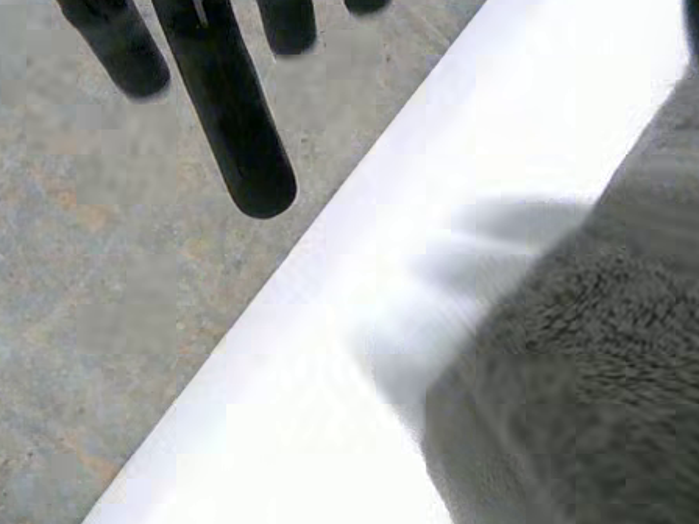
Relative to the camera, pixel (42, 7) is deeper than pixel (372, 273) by 5.5 inches.
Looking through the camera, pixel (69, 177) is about 19.4 inches away.
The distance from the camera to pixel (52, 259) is 19.6 inches.
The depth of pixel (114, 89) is 19.4 inches.
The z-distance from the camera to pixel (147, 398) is 21.0 inches.
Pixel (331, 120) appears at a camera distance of 21.2 inches.
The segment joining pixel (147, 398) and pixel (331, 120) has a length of 11.3 inches.
